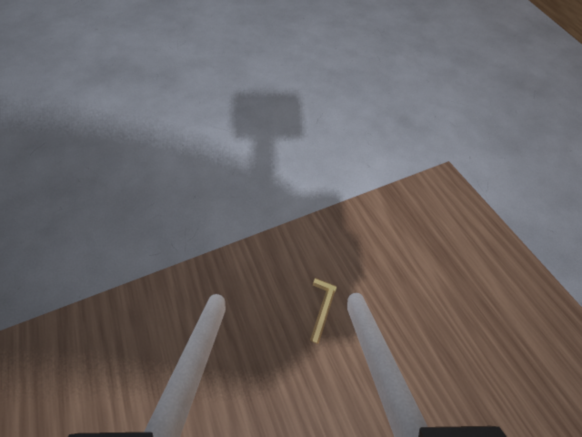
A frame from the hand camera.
> closest to cam between the hex key located at x=323, y=309 and the surface at x=281, y=44?
The hex key located at x=323, y=309 is closer to the camera.
> From the camera, how far is the surface at x=383, y=75?
It's roughly 282 millimetres from the lens.
> Estimate the real-world distance between the surface at x=545, y=33 and the surface at x=327, y=327.
Straight line: 442 millimetres.
> Less than 200 millimetres from the camera: is that where the surface at x=232, y=327 is? Reply YES or NO.
YES
> What's the depth of the surface at x=327, y=327 in this frame?
It's roughly 162 millimetres from the lens.
